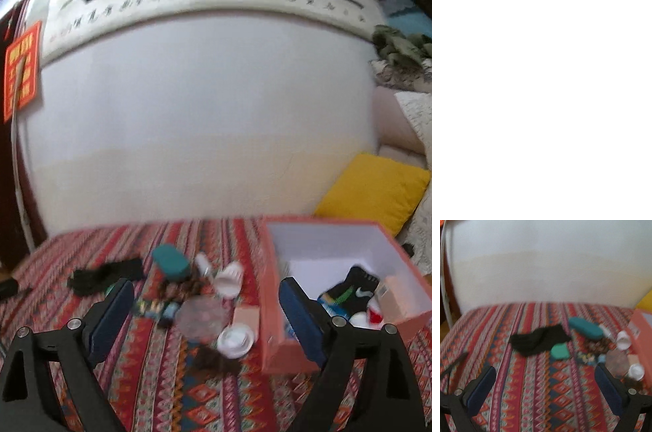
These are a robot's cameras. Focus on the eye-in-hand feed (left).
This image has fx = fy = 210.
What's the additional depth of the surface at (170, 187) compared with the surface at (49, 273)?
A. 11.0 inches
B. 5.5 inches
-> A
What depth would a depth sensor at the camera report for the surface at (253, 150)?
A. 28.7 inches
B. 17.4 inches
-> A
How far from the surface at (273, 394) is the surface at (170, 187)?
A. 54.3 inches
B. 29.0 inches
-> B
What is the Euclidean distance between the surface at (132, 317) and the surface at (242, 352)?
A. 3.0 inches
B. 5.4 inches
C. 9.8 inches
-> C
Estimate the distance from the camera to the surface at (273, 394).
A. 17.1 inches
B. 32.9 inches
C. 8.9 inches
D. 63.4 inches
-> C
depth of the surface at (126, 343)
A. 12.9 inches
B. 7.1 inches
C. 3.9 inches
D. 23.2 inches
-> A
